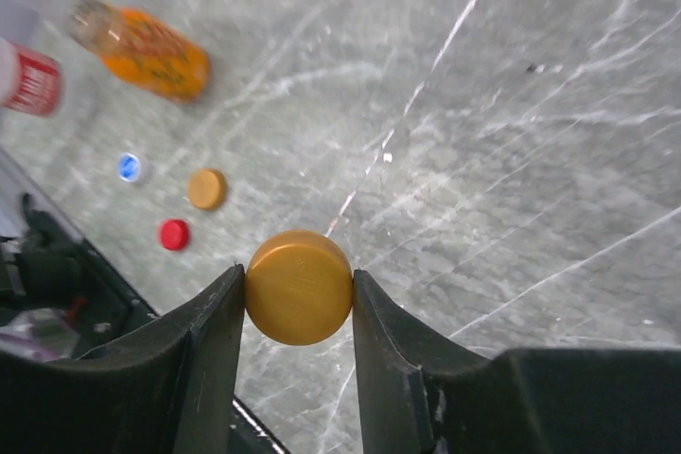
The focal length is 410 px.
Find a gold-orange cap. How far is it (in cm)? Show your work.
Location: (208, 182)
Endpoints: (208, 168), (208, 210)
Span in pixels = 210 - 168 = 42 px
Actual span ≈ 4.0 cm
Depth = focal length × actual span / span in pixels = 410 × 4.0 / 42 = 39.0 cm
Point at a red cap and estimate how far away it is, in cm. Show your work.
Location: (175, 232)
Endpoints: (174, 219), (174, 250)
Span in pixels = 250 - 219 = 31 px
Actual span ≈ 3.0 cm
Depth = focal length × actual span / span in pixels = 410 × 3.0 / 31 = 39.7 cm
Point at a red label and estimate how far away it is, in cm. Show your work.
Location: (35, 96)
Endpoints: (28, 112), (40, 54)
Span in pixels = √((40 - 28)² + (112 - 54)²) = 59 px
Actual span ≈ 6.2 cm
Depth = focal length × actual span / span in pixels = 410 × 6.2 / 59 = 43.1 cm
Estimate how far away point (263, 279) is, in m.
0.135
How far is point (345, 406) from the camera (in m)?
0.334
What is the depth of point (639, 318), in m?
0.255
